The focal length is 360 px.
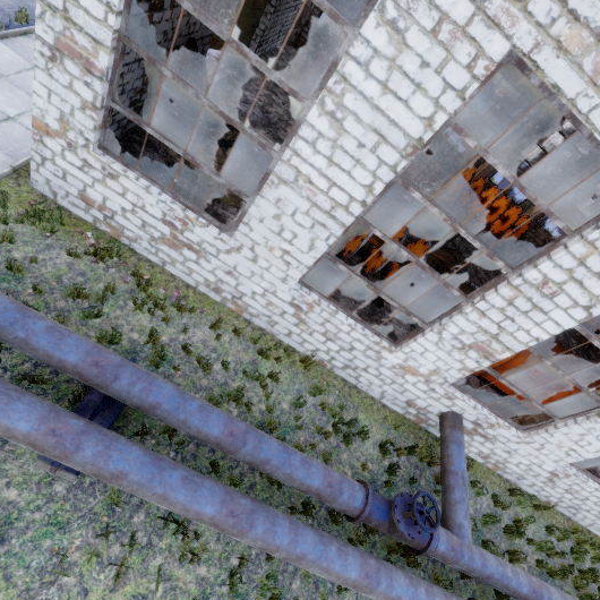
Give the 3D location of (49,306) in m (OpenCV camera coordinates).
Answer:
(-4.52, 0.12, 6.70)

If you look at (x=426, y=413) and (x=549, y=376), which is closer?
(x=426, y=413)

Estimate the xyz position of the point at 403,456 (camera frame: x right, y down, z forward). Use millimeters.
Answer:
(2690, 4050, 9192)

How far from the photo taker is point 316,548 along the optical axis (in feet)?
18.3

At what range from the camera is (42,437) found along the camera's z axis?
4619mm

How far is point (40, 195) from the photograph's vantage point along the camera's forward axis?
780 centimetres

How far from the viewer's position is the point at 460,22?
4.28m

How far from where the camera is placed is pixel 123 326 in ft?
23.7

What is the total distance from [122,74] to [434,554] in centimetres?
1158

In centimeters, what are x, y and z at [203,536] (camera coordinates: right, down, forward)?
(-159, 392, 600)

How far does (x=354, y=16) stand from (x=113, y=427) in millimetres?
43765

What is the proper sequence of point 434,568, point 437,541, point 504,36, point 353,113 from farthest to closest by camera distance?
point 434,568, point 437,541, point 353,113, point 504,36

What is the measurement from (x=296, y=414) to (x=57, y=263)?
5772 millimetres

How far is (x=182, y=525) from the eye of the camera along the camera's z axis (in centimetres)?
578

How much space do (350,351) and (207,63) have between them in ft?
41.1

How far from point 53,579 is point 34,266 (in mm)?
5095

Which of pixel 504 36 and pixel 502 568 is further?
pixel 502 568

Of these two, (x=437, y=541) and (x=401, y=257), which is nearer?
(x=437, y=541)

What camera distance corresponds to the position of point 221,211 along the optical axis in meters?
10.1

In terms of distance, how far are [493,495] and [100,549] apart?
9.87 meters

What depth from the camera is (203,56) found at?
32.1ft

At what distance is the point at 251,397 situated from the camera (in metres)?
7.84

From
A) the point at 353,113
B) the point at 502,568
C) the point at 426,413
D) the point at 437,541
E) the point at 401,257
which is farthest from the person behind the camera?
the point at 401,257
